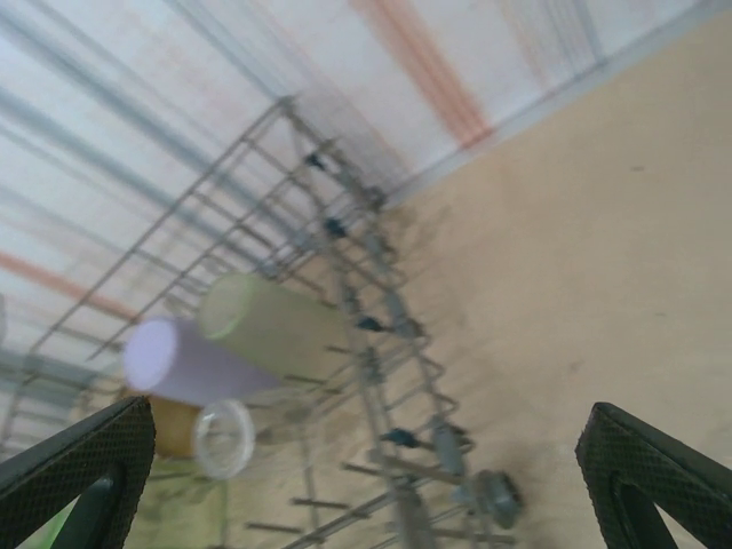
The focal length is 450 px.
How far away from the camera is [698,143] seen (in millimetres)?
331

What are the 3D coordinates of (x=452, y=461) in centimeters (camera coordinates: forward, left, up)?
(25.4, -5.0, -10.7)

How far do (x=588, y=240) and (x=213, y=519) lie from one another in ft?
1.49

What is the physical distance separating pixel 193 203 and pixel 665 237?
50.2cm

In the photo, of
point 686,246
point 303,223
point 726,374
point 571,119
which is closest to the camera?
point 726,374

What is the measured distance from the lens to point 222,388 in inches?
16.23

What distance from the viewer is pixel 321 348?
1.292 feet

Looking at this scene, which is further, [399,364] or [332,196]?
[332,196]

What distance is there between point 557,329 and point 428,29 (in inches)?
11.57

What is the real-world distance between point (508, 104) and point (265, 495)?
47.2cm

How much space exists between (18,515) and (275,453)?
1.381ft

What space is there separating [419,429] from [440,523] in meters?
0.07

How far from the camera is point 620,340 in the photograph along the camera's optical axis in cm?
30.2

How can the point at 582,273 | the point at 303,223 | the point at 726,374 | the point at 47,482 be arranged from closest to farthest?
the point at 47,482, the point at 726,374, the point at 582,273, the point at 303,223

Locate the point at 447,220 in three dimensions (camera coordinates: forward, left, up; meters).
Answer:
(0.457, -0.086, 0.052)

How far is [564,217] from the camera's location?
14.69 inches

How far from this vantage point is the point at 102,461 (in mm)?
79

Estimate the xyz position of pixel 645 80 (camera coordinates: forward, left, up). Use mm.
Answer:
(386, -244, 165)

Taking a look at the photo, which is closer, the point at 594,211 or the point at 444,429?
the point at 444,429

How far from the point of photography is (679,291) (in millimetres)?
293

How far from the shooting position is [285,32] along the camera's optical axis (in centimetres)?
41.3

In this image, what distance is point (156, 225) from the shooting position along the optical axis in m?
0.59

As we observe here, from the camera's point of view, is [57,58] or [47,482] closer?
[47,482]
